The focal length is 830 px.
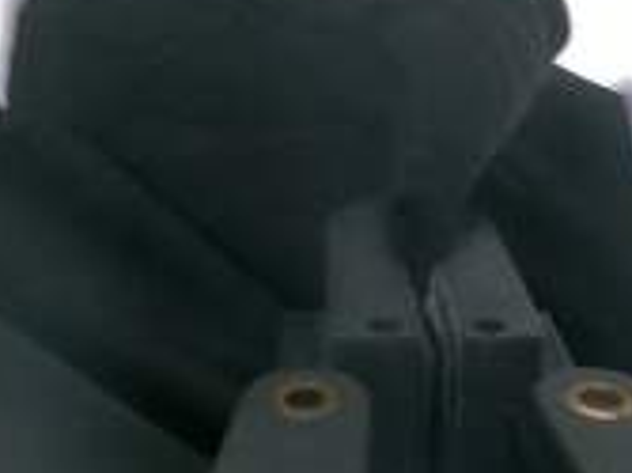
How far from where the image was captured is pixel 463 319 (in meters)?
0.08

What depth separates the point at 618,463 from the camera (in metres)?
0.06

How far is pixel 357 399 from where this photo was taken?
7.1 centimetres

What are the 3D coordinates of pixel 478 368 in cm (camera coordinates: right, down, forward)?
(1.6, 1.3, 8.1)

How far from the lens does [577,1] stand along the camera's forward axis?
11.06 inches

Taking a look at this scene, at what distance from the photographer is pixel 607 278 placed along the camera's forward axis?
0.563 ft

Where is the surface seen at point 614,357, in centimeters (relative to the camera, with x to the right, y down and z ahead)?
(6.0, 2.4, 16.4)

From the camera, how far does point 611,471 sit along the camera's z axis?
0.201 feet

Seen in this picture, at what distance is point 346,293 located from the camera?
0.09 m

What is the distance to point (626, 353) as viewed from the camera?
16.4cm

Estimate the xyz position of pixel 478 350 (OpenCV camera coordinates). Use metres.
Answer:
(0.016, 0.011, 0.081)

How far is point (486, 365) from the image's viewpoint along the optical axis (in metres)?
0.08
